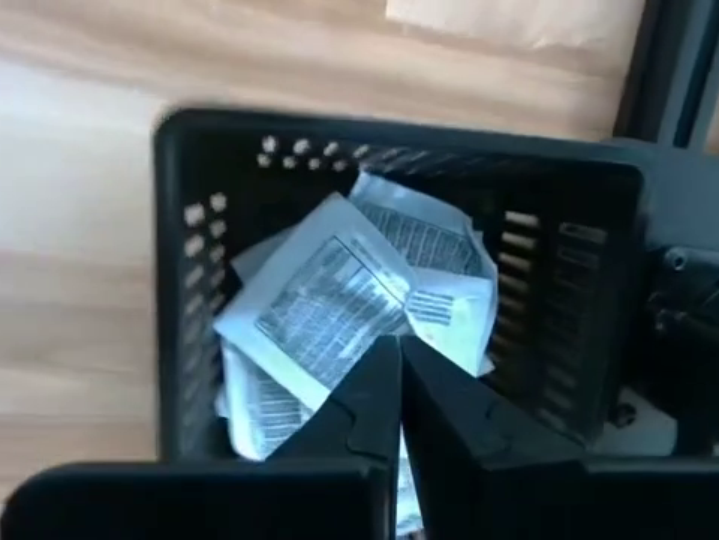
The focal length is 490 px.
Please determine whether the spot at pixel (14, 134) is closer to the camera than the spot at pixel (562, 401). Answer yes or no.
Yes
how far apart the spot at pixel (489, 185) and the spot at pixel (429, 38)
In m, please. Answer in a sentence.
It's about 0.047 m.
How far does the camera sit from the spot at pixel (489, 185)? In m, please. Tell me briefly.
Around 0.151 m.
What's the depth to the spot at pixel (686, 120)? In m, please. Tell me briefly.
Roughly 0.156 m.
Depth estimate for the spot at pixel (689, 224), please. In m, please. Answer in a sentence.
It's 0.158 m away.
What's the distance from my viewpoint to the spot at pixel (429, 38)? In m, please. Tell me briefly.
Maybe 0.143 m.
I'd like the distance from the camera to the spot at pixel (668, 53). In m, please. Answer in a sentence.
It's roughly 0.153 m from the lens.
